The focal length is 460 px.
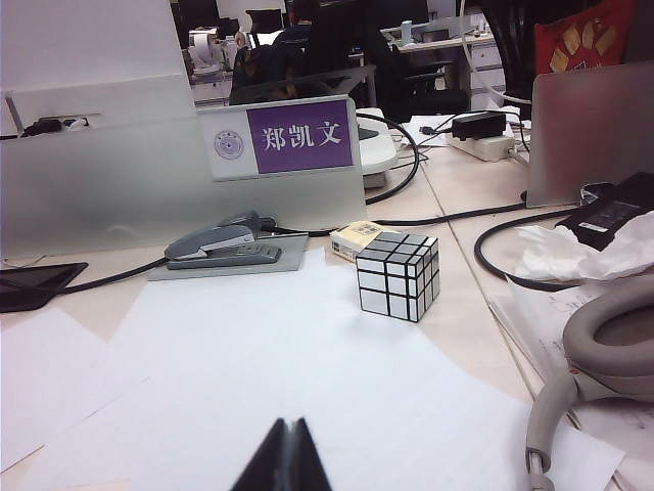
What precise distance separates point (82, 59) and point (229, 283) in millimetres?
434

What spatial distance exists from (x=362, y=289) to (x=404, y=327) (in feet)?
0.17

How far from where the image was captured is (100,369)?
1.328 ft

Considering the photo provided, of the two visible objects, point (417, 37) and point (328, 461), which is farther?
point (417, 37)

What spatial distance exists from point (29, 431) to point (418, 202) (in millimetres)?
514

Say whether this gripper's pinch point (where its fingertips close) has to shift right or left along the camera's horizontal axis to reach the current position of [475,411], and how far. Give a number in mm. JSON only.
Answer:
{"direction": "right", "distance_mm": 104}

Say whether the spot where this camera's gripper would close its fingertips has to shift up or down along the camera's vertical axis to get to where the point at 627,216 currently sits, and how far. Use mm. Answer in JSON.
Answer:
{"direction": "up", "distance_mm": 66}

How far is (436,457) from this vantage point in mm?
283

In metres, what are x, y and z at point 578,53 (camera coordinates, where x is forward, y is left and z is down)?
(0.566, -0.298, -0.231)

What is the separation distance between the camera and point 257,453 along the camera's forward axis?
0.989 ft

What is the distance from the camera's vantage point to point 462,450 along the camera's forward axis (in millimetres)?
285

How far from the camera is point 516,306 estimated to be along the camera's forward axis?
0.41 meters

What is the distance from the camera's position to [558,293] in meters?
0.41

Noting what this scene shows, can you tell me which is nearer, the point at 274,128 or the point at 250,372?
the point at 250,372

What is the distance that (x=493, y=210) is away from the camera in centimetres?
59.9

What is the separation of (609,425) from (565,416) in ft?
0.08

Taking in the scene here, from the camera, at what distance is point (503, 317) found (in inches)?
15.70

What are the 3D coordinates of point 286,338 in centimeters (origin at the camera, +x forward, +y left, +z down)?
(41.1, 4.1, 8.3)

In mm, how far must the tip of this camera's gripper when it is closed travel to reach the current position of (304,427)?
239

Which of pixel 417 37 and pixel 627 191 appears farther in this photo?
pixel 417 37

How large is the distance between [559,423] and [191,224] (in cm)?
49.2

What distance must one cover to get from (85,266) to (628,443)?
1.978ft

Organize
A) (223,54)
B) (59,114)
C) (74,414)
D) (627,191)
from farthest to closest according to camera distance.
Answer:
(223,54) → (59,114) → (627,191) → (74,414)

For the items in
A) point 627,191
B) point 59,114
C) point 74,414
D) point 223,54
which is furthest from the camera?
point 223,54

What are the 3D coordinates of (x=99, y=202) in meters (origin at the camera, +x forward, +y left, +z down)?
(0.623, 0.311, -0.056)

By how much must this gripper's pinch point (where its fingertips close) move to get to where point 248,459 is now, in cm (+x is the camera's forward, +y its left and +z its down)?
(20.3, 4.5, 10.1)

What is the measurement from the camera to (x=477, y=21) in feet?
11.95
